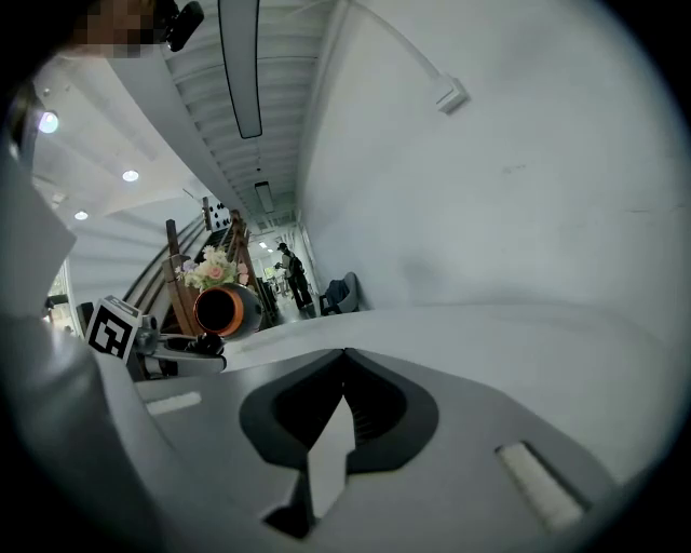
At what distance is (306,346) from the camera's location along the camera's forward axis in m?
0.46

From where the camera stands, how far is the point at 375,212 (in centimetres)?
84.4

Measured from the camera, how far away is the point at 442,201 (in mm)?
464

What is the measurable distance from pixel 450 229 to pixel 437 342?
1.203ft

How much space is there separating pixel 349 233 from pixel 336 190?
36.9cm

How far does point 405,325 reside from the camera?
43.6cm

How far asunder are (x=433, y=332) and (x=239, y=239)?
3164mm

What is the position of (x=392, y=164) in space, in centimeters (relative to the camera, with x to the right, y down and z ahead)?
(19.6, -46.0, 60.2)

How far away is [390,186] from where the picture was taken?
0.67m

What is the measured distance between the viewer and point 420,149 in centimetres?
45.5

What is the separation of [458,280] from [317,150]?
1.56 meters

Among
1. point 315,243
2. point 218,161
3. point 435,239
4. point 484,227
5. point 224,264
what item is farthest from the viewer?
point 315,243

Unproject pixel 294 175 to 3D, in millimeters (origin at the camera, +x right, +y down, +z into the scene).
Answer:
(-914, -1724, 2553)

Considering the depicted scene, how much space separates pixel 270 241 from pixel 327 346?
506.8 centimetres

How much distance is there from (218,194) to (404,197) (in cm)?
267.4

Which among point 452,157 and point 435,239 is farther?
point 435,239

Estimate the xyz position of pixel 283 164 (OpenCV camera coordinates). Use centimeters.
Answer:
(-96.3, -167.0, 214.6)

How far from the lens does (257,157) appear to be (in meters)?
1.76

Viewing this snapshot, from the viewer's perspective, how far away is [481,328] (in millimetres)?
290

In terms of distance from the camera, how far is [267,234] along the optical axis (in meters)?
4.71

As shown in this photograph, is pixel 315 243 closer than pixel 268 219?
Yes

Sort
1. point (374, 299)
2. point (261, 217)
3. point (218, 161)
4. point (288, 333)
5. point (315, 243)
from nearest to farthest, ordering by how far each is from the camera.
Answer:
point (288, 333) < point (374, 299) < point (218, 161) < point (315, 243) < point (261, 217)
